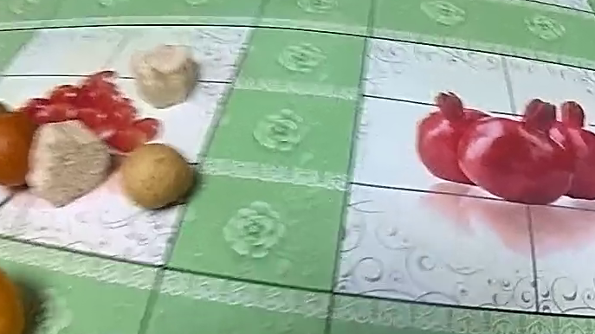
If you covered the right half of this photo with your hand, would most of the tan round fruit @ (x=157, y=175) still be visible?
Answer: Yes.
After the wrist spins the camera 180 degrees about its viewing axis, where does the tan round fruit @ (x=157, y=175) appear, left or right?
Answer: Right.
